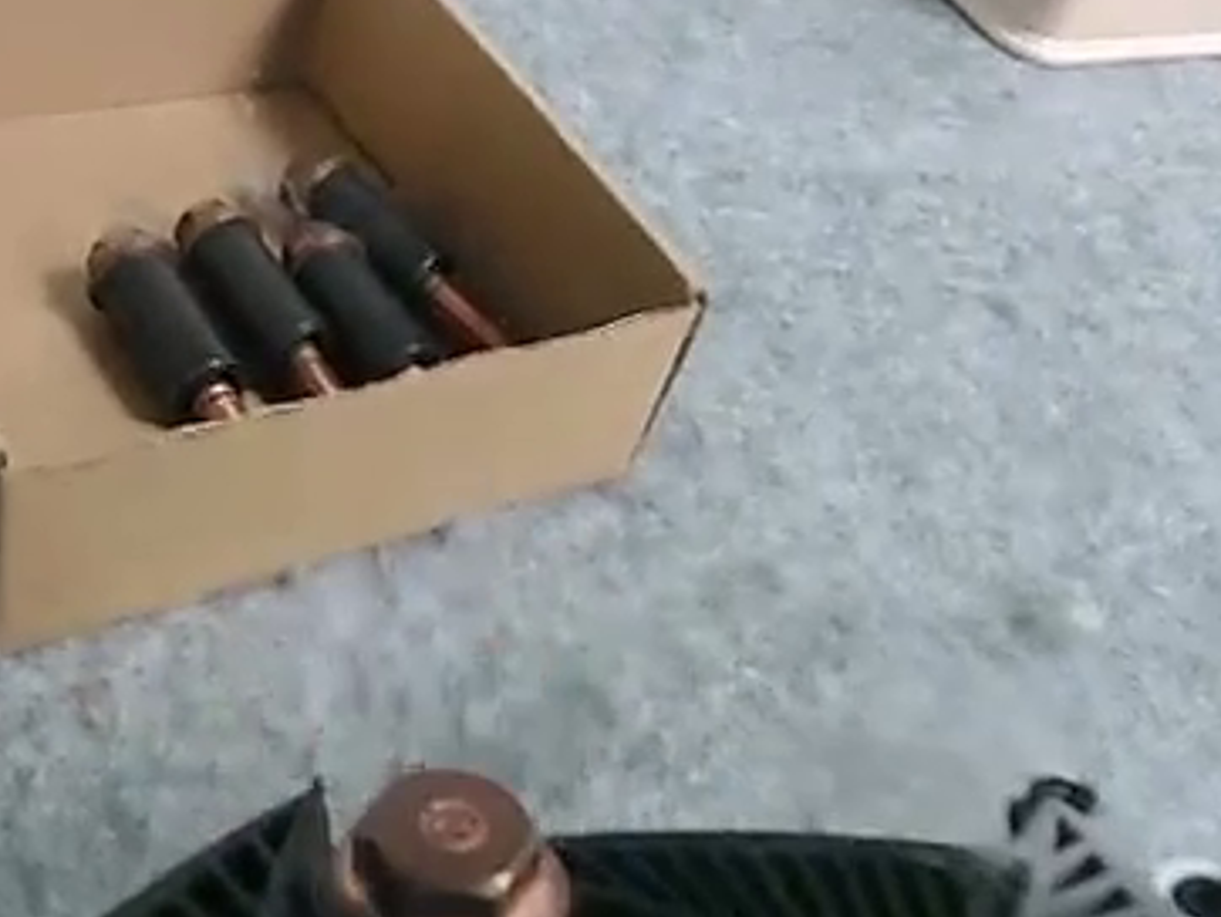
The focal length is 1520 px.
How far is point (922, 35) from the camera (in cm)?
52.0
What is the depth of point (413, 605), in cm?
30.0
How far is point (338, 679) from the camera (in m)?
0.283
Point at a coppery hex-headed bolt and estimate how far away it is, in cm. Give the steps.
Pixel: (443, 851)
Edges: (351, 846), (539, 861)
Span in the image = sqrt((539 - 351)**2 + (861 - 846)**2) = 189 px
Actual span ~ 1.5 cm
Distance from the camera = focal length * actual span / span in the image = 1520 * 1.5 / 189 = 12.1 cm
